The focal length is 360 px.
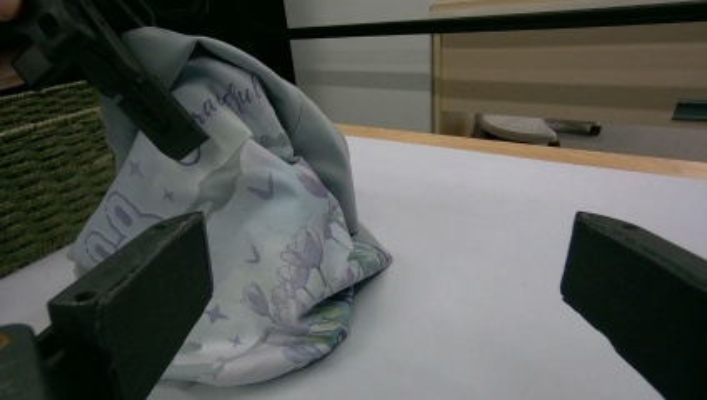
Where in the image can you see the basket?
(42, 167)

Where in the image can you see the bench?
(501,275)

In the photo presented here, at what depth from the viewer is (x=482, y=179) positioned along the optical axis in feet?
1.32

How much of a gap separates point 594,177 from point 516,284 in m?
0.20

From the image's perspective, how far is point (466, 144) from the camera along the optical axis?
1.731 ft

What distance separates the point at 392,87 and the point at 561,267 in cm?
147.8

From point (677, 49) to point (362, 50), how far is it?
3.609 feet

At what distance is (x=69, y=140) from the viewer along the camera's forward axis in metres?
0.36

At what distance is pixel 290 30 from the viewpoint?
4.712 ft

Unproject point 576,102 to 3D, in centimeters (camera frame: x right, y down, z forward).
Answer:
(78.8, -34.4, 127.2)

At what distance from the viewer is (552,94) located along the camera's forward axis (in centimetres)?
130.3

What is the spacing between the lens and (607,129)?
186.5 cm

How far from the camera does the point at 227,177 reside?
0.739 ft

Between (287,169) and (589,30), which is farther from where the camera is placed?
(589,30)

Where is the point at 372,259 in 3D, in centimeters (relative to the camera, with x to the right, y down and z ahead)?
(1.5, 4.5, 27.4)

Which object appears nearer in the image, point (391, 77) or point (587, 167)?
point (587, 167)

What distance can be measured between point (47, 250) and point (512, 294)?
0.43 m

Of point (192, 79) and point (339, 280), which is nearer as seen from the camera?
point (192, 79)

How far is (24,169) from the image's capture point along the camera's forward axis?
0.34m
